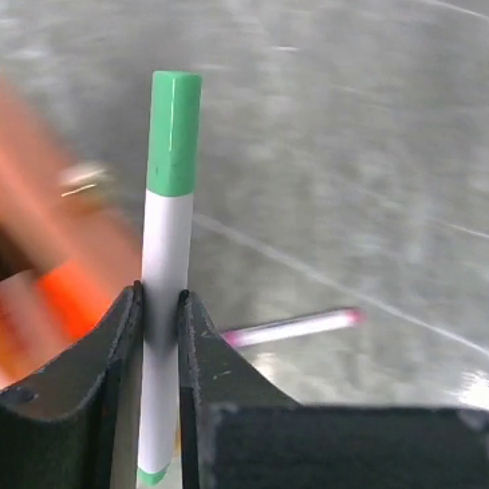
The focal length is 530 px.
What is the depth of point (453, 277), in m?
0.381
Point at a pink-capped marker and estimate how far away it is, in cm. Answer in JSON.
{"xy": [343, 316], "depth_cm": 39.3}
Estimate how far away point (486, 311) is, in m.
0.374
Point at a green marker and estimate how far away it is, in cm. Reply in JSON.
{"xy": [174, 125], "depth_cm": 13.2}
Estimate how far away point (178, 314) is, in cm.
14.0
